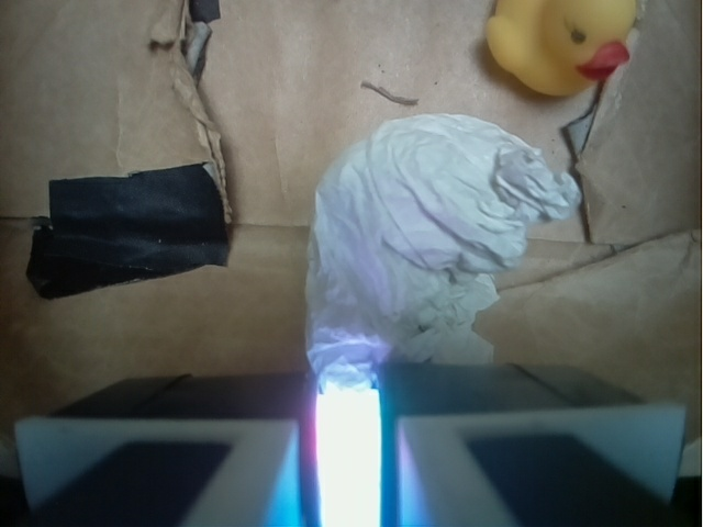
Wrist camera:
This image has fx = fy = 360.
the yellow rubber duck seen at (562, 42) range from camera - 0.07 metres
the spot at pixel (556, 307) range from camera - 0.09 metres
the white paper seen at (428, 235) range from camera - 0.07 metres
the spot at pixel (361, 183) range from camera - 0.08 metres
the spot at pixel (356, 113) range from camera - 0.09 metres
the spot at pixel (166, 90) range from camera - 0.08 metres
